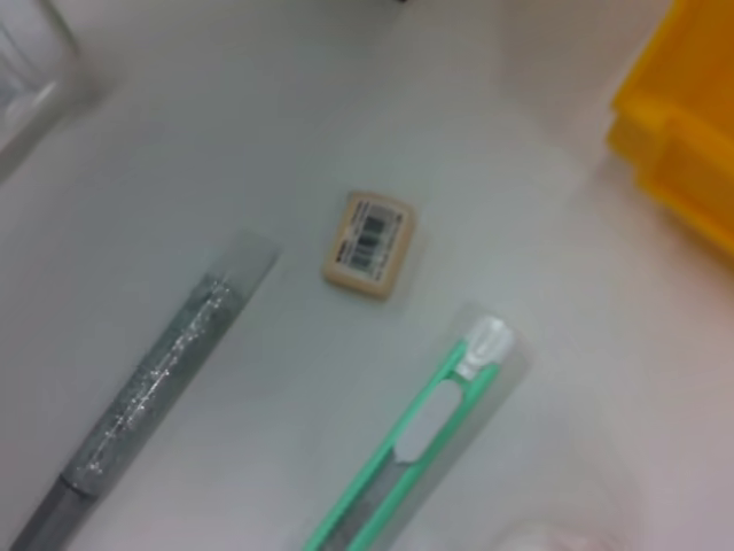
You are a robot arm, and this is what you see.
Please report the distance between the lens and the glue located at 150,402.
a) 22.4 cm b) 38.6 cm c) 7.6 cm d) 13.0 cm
a
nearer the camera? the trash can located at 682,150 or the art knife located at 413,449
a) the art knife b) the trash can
b
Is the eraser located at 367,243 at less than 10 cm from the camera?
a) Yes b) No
b
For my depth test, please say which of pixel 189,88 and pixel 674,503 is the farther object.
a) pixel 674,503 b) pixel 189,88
b
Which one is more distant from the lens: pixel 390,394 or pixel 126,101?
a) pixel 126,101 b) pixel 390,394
a
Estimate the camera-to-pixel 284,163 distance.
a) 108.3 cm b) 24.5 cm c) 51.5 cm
b
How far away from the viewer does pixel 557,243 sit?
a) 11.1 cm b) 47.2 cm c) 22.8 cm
c
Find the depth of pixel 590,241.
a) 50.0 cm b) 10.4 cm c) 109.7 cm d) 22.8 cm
d
